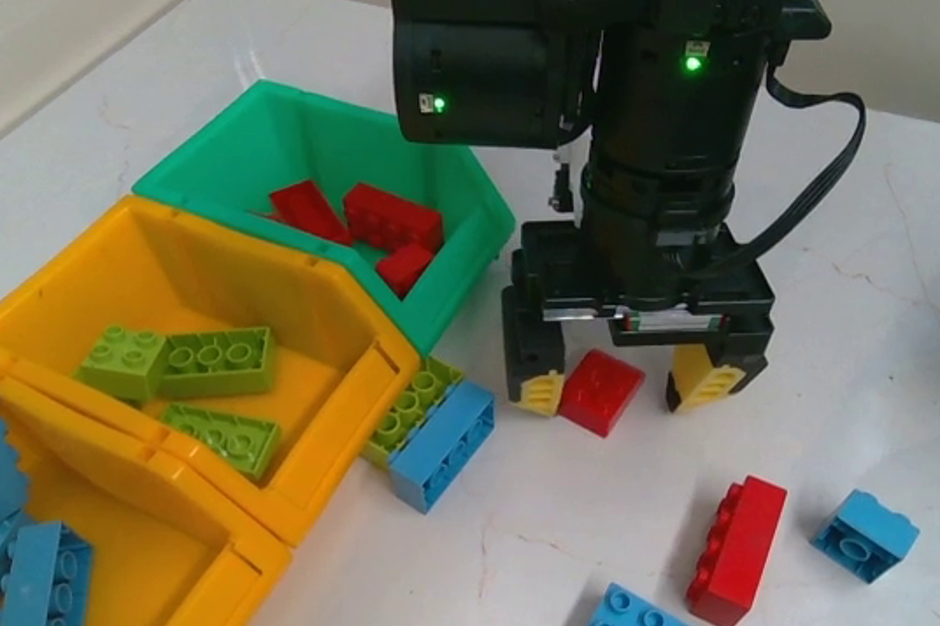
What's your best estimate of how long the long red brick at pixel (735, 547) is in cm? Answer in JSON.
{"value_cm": 6.9}
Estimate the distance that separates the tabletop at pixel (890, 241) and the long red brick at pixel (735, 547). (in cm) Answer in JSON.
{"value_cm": 27.9}
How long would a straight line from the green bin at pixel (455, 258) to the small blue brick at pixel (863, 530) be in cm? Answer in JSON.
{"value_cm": 24.6}
